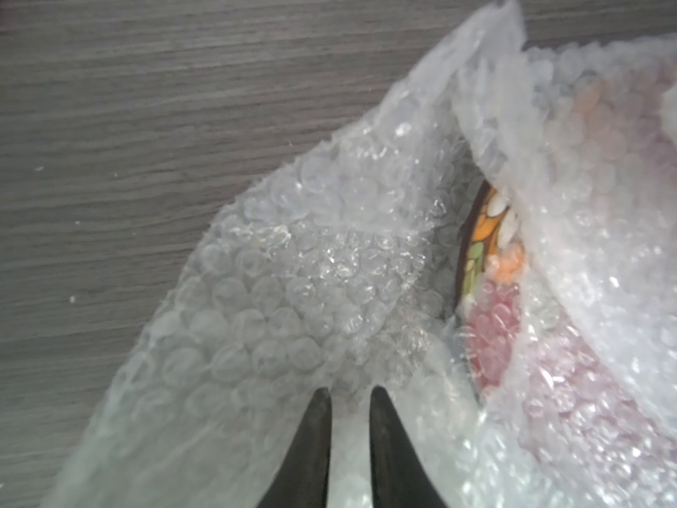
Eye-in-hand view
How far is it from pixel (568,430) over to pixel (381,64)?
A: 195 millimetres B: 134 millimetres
B
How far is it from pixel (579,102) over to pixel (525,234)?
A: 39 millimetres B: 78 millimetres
A
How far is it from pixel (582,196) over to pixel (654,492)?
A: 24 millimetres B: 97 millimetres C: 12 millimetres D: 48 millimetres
B
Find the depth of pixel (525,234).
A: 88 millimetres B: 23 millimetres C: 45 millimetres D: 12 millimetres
A
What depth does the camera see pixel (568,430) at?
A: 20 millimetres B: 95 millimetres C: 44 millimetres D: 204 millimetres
B
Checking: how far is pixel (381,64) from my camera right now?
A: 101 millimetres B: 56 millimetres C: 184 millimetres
A
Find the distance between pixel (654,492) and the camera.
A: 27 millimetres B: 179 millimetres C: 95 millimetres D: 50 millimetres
C
